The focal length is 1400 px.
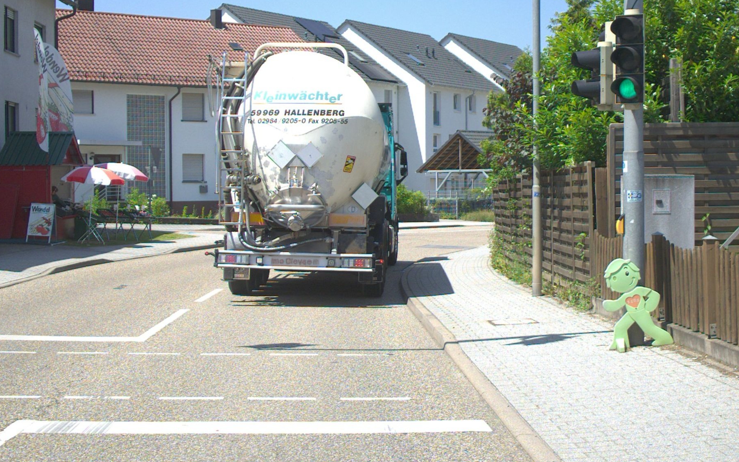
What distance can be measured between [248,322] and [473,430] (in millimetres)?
8830

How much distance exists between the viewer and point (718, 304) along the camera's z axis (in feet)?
38.5

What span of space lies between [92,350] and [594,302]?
6.44m

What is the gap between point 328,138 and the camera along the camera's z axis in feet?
65.7

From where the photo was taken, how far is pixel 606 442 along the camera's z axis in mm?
8742

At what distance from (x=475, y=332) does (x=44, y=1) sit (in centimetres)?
3183

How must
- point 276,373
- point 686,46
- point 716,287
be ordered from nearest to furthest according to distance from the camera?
point 716,287, point 276,373, point 686,46

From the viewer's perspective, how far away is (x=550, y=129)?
1925cm

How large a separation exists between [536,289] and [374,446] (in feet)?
45.0

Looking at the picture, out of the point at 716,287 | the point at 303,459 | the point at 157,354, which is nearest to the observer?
the point at 303,459

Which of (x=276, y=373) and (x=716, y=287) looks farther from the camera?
(x=276, y=373)

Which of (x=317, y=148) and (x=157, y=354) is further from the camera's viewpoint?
(x=317, y=148)

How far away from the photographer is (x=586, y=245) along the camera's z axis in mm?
18338

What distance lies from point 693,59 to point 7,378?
9363 millimetres

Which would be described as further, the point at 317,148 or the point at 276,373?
the point at 317,148

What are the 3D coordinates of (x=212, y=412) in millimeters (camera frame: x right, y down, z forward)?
(-1155, 1323, 10311)

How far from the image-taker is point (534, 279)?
23158 mm

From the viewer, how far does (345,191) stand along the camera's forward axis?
20302 millimetres

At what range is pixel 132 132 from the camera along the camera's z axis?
61.9 metres

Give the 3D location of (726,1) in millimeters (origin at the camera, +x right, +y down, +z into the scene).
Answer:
(4417, -2815, 17363)

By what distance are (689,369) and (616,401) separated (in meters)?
1.58

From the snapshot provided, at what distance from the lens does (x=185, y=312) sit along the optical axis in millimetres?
19329

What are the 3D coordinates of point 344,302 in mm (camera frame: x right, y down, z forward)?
(-379, 1100, 21792)
